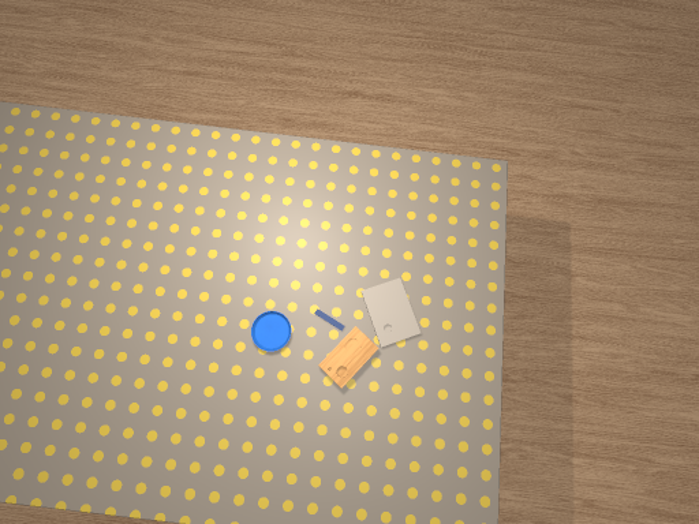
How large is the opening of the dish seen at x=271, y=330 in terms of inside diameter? Around 8.7 centimeters
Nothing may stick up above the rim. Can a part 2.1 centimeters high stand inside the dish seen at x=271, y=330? No
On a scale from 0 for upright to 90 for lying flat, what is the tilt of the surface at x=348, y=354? Around 84 degrees
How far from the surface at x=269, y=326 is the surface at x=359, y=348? Around 20.8 centimeters
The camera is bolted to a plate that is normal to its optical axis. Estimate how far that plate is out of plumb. Around 77 degrees
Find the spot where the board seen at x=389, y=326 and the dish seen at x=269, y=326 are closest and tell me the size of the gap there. Around 17.5 centimeters
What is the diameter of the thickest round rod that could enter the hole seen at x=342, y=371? Around 2.4 centimeters
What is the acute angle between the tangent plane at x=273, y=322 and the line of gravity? Around 89 degrees
